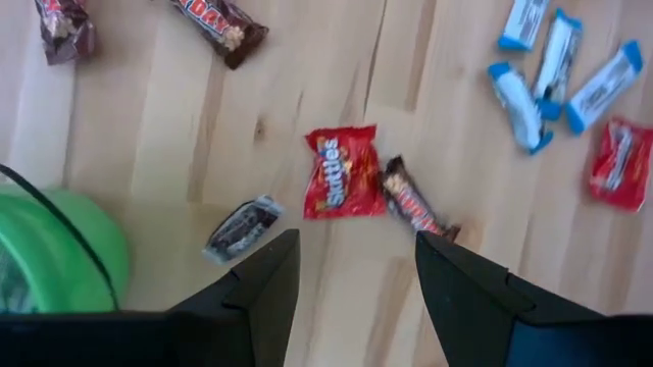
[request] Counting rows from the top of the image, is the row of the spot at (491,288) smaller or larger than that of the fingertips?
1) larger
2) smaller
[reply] 1) larger
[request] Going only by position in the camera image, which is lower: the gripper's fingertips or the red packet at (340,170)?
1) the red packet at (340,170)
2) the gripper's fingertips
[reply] 2) the gripper's fingertips
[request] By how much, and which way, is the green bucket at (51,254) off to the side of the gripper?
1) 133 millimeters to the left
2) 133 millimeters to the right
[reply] 1) 133 millimeters to the left
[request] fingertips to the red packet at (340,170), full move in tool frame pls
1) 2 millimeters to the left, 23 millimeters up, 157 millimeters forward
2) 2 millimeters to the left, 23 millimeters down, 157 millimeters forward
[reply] 2) 2 millimeters to the left, 23 millimeters down, 157 millimeters forward
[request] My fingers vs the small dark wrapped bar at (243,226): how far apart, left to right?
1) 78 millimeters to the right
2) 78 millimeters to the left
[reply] 2) 78 millimeters to the left
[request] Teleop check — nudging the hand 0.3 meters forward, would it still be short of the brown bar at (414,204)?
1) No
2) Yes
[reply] 1) No
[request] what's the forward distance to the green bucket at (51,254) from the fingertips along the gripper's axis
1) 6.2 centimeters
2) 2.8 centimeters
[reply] 2) 2.8 centimeters
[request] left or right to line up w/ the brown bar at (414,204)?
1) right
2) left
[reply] 1) right
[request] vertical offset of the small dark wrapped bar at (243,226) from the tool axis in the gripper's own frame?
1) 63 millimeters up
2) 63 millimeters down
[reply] 2) 63 millimeters down
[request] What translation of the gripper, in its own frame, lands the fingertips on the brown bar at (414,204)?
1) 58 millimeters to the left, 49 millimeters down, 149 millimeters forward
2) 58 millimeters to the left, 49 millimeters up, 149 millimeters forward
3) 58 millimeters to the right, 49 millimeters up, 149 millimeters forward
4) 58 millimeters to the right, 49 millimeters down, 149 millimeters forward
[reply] 4) 58 millimeters to the right, 49 millimeters down, 149 millimeters forward
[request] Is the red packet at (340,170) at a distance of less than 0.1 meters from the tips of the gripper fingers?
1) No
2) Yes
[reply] 1) No
